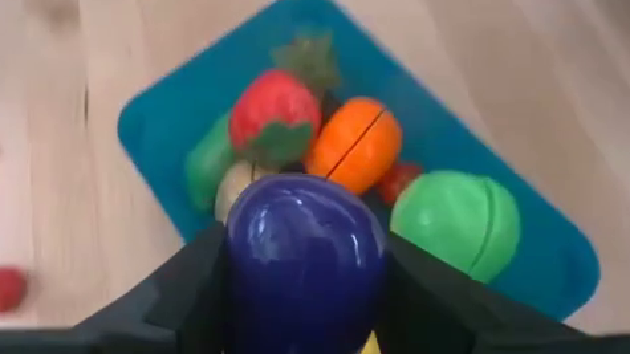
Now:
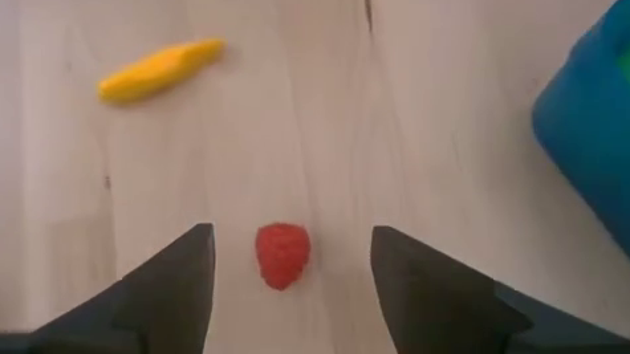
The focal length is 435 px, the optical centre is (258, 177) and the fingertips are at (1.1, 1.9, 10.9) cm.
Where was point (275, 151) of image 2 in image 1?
[15, 219]
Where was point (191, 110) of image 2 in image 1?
out of view
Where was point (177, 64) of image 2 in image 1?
out of view
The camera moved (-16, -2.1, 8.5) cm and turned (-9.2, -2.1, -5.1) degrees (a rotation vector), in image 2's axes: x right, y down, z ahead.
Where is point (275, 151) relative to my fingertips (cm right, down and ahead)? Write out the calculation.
Match in image 1: (15, 219)
Lens distortion: small
With the camera's turn undone = (15, 219) rotated by (9.2, 2.1, 5.1) degrees = (36, 128)
Shift in x = 36 - 275 = -239 px
Pixels from centre = 36 - 258 = -222 px
Depth = (focal length × move right - pixels from centre × move ahead) / shift = (435 × (-16) - (-222) × 8.5) / (-239) = (-6960 - (-1887)) / (-239) = -5073 / (-239) = 21.2 cm
Right of the camera = (x - centre x) × depth / focal length = (275 - 258) × 21.2 / 435 = 0.8 cm
Down from the camera = (y - centre y) × depth / focal length = (151 - 177) × 21.2 / 435 = -1.3 cm
From the fingertips = (right, down, depth) - fingertips = (0.8, -1.3, 21.2) - (1.1, 1.9, 10.9) = (-0.3, -3.2, 10.3) cm
Between the fingers? no
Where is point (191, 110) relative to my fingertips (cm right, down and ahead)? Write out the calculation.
Match in image 1: out of view, so can't triangulate
Depth ≈ 22.1 cm
Right of the camera = (x - centre x) × depth / focal length = (191 - 258) × 22.1 / 435 = -3.4 cm
Down from the camera = (y - centre y) × depth / focal length = (110 - 177) × 22.1 / 435 = -3.4 cm
From the fingertips = (right, down, depth) - fingertips = (-3.4, -3.4, 22.1) - (1.1, 1.9, 10.9) = (-4.5, -5.3, 11.2) cm
Between the fingers? no
